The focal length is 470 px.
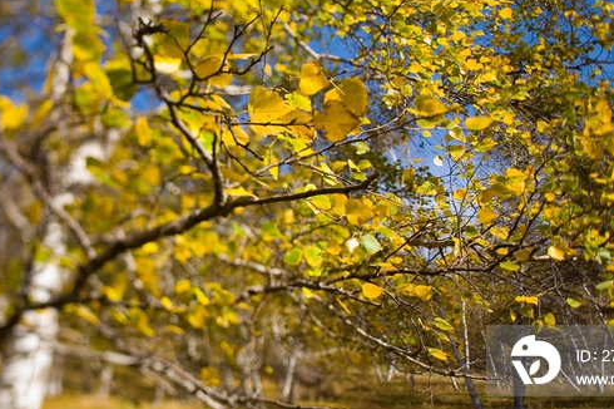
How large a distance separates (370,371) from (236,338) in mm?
1327

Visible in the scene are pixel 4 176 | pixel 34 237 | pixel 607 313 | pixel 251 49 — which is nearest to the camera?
pixel 607 313

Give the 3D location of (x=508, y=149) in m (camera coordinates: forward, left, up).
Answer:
(1.07, -0.45, 0.12)

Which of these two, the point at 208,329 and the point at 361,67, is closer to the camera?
the point at 361,67

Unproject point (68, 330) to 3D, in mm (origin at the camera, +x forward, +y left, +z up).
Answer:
(3796, 1939, -1018)

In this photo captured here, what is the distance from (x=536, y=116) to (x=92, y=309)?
3.09 metres

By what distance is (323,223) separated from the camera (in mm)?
1387

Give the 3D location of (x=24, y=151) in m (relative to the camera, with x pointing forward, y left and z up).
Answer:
(3.24, 2.01, 0.38)

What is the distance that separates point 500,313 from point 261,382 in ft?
5.15

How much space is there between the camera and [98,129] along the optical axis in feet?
10.0

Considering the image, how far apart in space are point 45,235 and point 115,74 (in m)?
2.60

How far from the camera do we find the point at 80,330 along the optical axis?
155 inches

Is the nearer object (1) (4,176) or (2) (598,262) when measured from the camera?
(2) (598,262)

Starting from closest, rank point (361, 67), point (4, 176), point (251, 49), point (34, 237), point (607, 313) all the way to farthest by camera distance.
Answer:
point (607, 313) → point (361, 67) → point (251, 49) → point (34, 237) → point (4, 176)

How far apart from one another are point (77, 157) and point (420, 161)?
9.59 ft

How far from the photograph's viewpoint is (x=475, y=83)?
111 centimetres

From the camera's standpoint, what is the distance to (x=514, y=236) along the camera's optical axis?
3.45 ft

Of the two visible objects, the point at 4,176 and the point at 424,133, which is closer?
the point at 424,133

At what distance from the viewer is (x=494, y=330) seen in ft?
3.51

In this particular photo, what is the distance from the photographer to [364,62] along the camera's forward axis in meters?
1.50

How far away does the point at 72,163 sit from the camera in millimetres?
3223

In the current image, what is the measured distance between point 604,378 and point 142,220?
252cm

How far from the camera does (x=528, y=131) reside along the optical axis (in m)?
1.08
